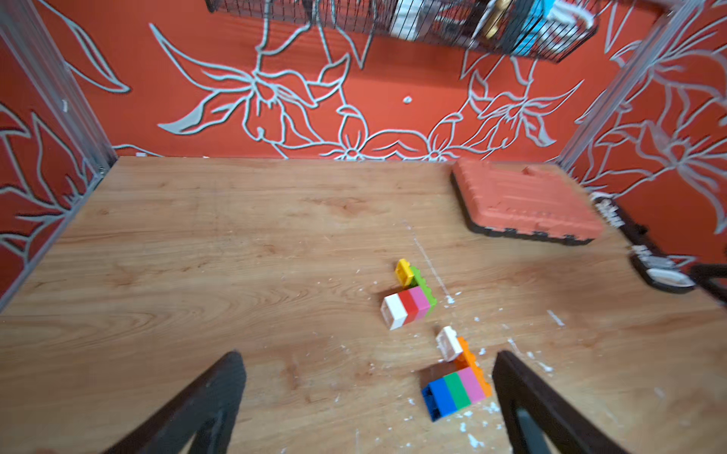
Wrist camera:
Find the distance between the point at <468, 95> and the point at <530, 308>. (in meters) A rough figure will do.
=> 0.46 meters
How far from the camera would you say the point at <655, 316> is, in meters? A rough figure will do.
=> 0.43 meters
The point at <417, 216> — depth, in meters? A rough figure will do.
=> 0.52 meters
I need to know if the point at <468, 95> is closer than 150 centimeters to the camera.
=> yep
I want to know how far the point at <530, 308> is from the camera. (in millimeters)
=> 406 millimeters
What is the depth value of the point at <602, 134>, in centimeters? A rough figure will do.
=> 73 centimeters
